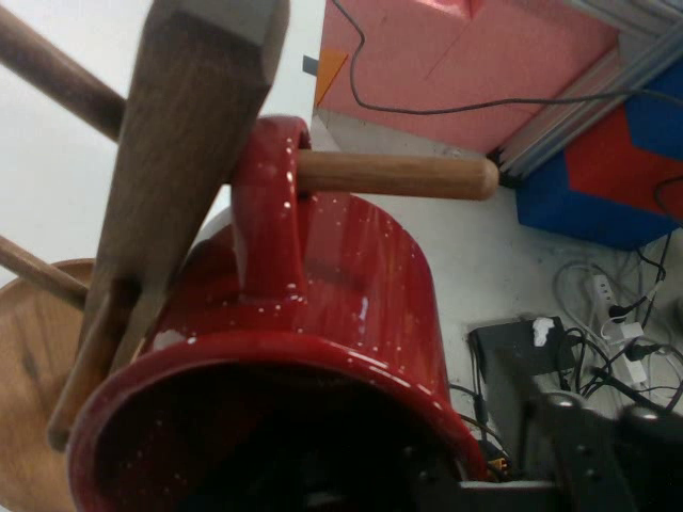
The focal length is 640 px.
Looking through the camera, the spot at (311, 33) is about 0.547 m away.
Seen from the camera, the spot at (424, 77) lies at a depth of 1.154 m.
Looking through the camera, the dark post located at (183, 160) is about 0.139 m away.
The picture puts the spot at (474, 96) at a depth of 1.197 m.
The 3D distance between the spot at (474, 96) and the dark post located at (183, 160) comes to 1.128 m.
The spot at (68, 238) and the spot at (455, 226) differ in depth, and the closer of them is the spot at (68, 238).
